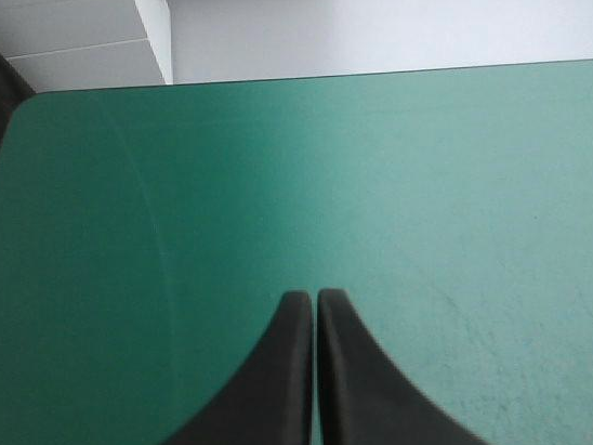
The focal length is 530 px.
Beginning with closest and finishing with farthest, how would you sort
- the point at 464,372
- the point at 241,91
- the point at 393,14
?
1. the point at 464,372
2. the point at 241,91
3. the point at 393,14

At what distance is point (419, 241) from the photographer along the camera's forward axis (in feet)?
1.441

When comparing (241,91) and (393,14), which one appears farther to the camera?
(393,14)

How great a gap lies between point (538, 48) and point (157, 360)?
1.161 metres

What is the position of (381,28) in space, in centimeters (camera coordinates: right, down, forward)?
(20.7, -47.4, 128.0)

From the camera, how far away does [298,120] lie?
0.512 m

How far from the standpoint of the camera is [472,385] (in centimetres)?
37.7

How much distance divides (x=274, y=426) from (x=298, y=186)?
407 millimetres

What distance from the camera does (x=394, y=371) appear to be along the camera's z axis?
85mm

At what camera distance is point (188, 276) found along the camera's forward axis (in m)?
0.434

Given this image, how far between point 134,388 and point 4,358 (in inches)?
3.84

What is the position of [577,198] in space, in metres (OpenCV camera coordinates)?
(0.239, -0.021, 0.454)

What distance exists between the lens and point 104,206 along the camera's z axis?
0.469 m

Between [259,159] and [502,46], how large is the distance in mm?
963

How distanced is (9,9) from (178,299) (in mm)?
678

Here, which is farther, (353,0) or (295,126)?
(353,0)

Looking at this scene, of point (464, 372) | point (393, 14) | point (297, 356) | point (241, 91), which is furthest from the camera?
point (393, 14)

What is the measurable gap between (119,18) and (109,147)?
507 millimetres

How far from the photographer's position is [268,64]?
1239 millimetres

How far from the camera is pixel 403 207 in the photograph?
0.457m

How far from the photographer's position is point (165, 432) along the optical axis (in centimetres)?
37.1

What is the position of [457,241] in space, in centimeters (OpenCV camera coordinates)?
(13.2, 1.6, 43.9)

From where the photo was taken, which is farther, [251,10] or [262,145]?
[251,10]
